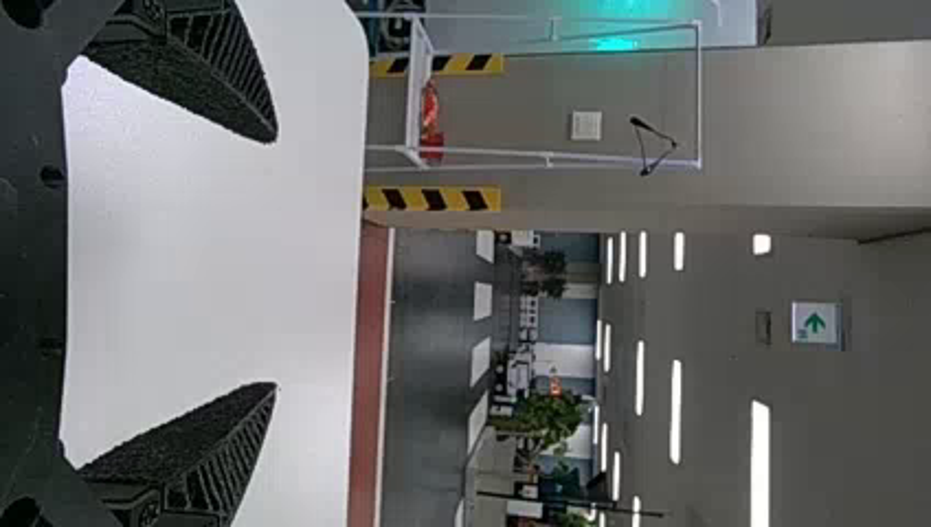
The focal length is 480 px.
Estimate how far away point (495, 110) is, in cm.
216.6
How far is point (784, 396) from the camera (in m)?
3.324
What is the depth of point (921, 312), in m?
2.143
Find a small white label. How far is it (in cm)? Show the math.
Pixel: (815, 317)
Edge pixels: (816, 304), (816, 343)
Size in the image = 343 - 304 = 39 px
Physical size: about 22.5 cm
Distance = focal length * physical size / size in the image = 480 * 22.5 / 39 = 276.9 cm
